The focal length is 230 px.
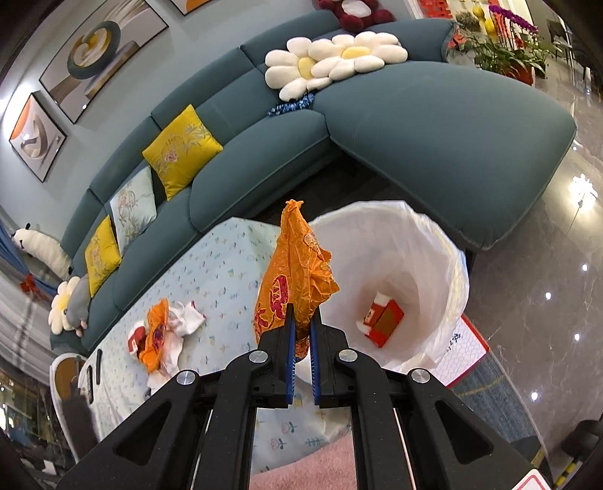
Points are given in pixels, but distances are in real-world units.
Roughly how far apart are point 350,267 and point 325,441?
301 millimetres

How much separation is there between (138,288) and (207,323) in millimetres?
849

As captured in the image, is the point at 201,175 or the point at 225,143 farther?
the point at 225,143

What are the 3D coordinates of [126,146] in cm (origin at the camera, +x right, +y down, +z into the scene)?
(-116.0, -70.4, 109.2)

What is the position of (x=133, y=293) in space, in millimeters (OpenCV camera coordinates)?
(-864, 205, 953)

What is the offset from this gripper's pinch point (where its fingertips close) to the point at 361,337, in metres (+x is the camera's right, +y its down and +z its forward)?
(0.114, 0.128, 0.298)

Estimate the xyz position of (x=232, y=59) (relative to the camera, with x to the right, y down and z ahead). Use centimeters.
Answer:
(-43.7, -119.8, 102.2)

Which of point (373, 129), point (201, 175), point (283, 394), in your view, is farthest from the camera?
point (201, 175)

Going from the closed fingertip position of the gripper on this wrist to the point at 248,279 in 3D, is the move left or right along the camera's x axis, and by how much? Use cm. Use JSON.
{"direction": "left", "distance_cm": 9.6}

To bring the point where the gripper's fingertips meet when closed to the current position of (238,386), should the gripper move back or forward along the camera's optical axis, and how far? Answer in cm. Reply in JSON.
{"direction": "back", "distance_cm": 6.9}

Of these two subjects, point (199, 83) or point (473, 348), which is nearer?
point (473, 348)

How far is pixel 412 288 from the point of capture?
15.18 inches

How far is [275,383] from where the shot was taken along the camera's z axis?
0.067 metres

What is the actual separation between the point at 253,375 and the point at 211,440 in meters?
0.030

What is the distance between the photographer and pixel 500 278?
0.530 metres

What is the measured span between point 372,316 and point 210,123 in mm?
1302

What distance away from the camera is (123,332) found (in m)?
0.558

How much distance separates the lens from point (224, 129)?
1151mm

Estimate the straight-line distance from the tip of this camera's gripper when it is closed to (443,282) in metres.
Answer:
0.207

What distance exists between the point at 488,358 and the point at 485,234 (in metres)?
0.374

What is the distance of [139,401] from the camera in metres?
0.362

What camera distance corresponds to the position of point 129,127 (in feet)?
3.573

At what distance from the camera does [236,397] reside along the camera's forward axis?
5.5 centimetres

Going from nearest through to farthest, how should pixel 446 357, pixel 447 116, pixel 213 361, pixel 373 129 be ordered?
pixel 213 361
pixel 446 357
pixel 447 116
pixel 373 129

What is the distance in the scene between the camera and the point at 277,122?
3.036 ft

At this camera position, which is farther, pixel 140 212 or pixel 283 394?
pixel 140 212

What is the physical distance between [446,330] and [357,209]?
21.1 centimetres
